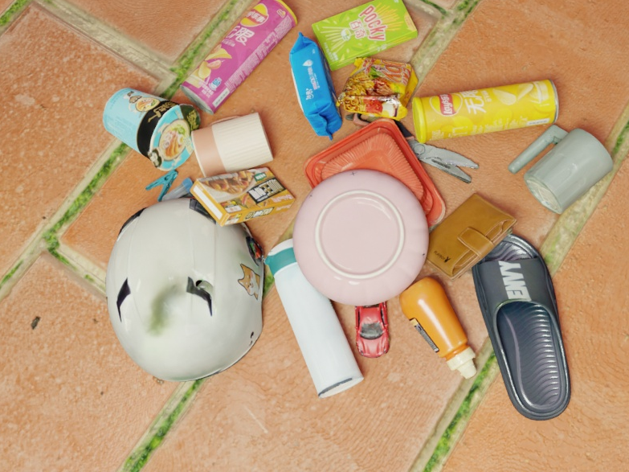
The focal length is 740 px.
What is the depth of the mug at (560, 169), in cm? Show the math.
Opposite edges: (532, 195), (595, 137)
Real size across the view ≈ 12.7 cm
Size in pixels = √((595 - 532)² + (195 - 137)²) = 86 px
Depth = focal length · real size / size in pixels = 740 · 12.7 / 86 = 109.3 cm
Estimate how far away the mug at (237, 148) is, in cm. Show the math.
Opposite edges: (195, 155), (266, 135)
Real size across the view ≈ 11.5 cm
Size in pixels = √((266 - 195)² + (155 - 135)²) = 74 px
Depth = focal length · real size / size in pixels = 740 · 11.5 / 74 = 115.0 cm
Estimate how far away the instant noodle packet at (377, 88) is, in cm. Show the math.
Opposite edges: (342, 89), (415, 88)
Real size across the view ≈ 11.3 cm
Size in pixels = √((415 - 342)² + (89 - 88)²) = 73 px
Depth = focal length · real size / size in pixels = 740 · 11.3 / 73 = 114.5 cm
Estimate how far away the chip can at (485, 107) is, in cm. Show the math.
Opposite edges: (412, 122), (559, 101)
Real size across the view ≈ 22.5 cm
Size in pixels = √((559 - 412)² + (122 - 101)²) = 148 px
Depth = focal length · real size / size in pixels = 740 · 22.5 / 148 = 112.5 cm
